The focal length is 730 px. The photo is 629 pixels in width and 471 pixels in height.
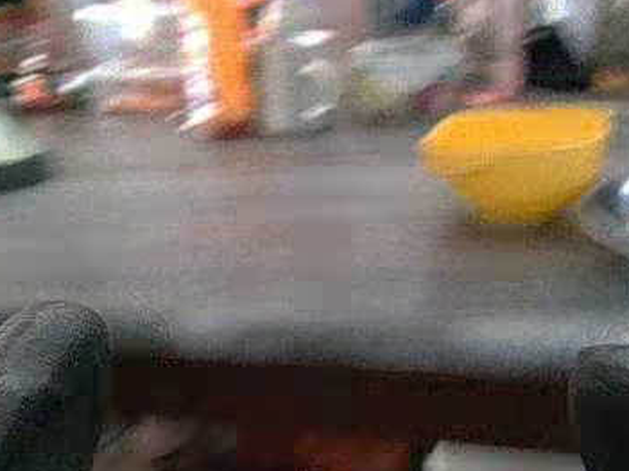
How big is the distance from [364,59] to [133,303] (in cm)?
45.6

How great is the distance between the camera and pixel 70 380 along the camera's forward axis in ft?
0.268

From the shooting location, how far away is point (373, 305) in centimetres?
39.2

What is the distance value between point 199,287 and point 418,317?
12.7 cm

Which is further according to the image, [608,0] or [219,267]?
[608,0]

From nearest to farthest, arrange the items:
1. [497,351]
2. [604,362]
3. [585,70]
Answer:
[604,362]
[497,351]
[585,70]

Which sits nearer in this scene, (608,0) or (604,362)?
(604,362)

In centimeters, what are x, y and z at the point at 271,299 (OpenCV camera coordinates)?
(-2.4, 3.6, 40.0)

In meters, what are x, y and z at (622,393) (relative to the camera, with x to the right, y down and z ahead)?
(0.037, 0.019, 0.086)

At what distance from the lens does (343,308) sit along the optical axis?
389 millimetres

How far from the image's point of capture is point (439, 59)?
76.0 centimetres

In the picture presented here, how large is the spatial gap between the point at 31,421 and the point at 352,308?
1.060 ft

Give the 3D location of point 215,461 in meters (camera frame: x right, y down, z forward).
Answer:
(-0.151, 0.343, 1.075)

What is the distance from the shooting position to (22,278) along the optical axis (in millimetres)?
438

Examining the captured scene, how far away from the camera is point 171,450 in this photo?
1.050m

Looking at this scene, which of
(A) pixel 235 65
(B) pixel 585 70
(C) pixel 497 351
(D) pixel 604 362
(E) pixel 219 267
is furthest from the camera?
(B) pixel 585 70

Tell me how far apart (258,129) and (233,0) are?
0.123 metres

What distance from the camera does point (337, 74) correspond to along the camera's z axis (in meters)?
0.713

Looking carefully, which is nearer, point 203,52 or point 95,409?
point 95,409

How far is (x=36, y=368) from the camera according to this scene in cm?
7.8

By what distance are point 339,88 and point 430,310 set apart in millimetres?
381

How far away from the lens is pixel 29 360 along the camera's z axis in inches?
3.13

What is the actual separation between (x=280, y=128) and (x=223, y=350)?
0.390 metres
